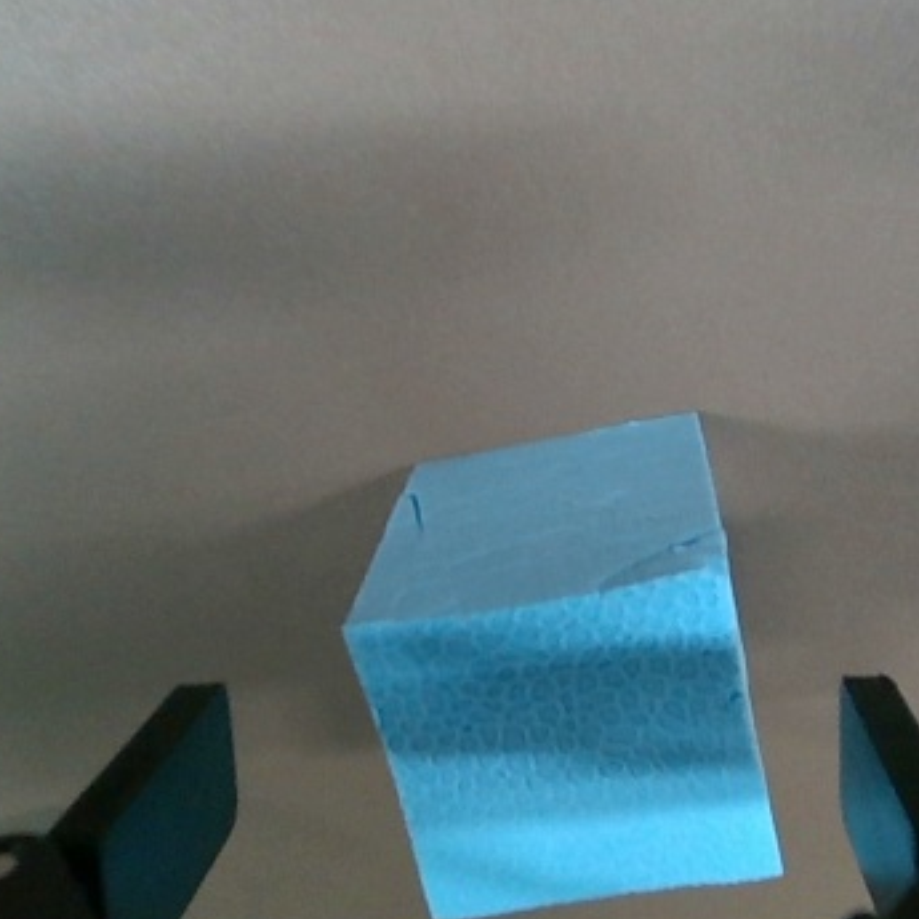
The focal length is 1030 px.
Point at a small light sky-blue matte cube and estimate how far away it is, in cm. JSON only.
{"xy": [568, 704], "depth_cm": 15.5}
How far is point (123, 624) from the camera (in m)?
0.22
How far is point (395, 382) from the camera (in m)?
0.20
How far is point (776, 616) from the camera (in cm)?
21.8
